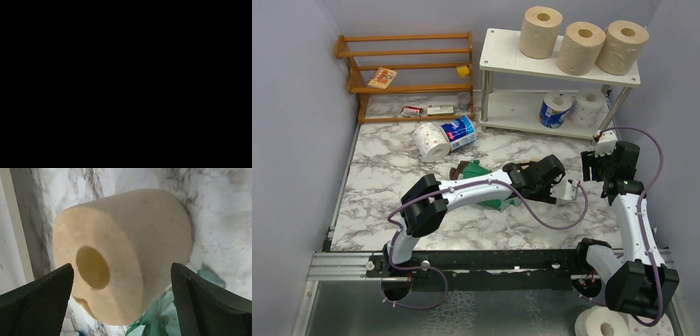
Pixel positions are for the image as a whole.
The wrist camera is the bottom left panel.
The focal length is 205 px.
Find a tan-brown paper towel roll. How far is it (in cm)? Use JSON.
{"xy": [135, 235], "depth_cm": 15.0}
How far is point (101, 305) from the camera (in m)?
0.186
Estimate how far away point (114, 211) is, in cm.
15.5
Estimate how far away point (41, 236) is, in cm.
40.3
